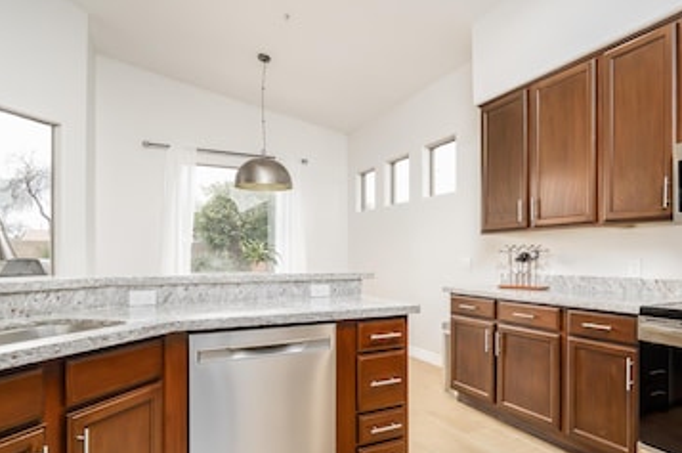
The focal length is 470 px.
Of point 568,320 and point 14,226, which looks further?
point 14,226

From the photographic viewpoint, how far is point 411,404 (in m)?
3.57

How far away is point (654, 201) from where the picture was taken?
7.95ft

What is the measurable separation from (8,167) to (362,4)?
9.61ft

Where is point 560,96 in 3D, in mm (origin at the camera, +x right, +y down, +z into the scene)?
(1448, -835, 3011)

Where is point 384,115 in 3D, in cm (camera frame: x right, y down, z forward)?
(60, -139, 607)

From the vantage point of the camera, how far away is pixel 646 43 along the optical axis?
2.50m

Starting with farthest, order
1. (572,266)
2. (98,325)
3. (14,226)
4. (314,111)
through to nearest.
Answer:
(314,111) → (14,226) → (572,266) → (98,325)

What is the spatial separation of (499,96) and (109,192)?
4303 millimetres

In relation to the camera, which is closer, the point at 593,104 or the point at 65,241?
the point at 593,104

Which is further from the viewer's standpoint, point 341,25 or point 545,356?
point 341,25

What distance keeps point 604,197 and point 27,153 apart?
4199 millimetres

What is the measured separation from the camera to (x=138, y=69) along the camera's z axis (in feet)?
19.2

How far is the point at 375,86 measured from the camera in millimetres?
5323

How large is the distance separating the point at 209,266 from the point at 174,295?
360cm

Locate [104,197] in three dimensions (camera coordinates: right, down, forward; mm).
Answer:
(-2607, -285, 5491)

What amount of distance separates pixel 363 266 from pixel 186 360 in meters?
4.80

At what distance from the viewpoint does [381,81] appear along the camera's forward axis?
16.9 feet

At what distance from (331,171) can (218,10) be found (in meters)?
3.12

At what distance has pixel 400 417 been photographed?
2.23 m

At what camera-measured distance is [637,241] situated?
9.14 ft

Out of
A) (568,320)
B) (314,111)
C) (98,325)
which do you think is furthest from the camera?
(314,111)

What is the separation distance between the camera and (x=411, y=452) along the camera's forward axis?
269 centimetres
